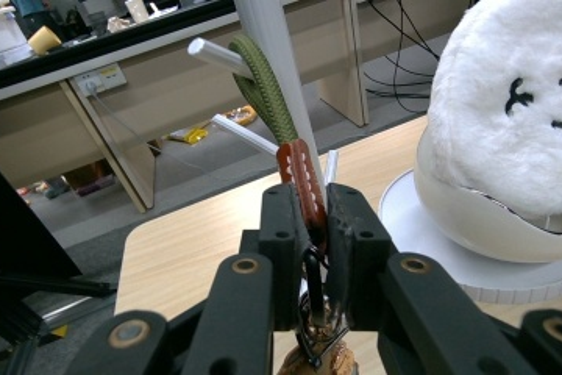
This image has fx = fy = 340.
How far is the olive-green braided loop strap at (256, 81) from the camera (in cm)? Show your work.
Real span: about 4.6 cm
Endpoints: (234, 37), (286, 142)
Span in the image = sqrt((286 - 234)^2 + (142 - 37)^2) = 117 px
Depth = focal length * real span / span in the image = 340 * 4.6 / 117 = 13.4 cm
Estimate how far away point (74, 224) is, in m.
1.661
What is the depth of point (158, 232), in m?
0.402
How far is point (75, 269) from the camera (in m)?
1.200
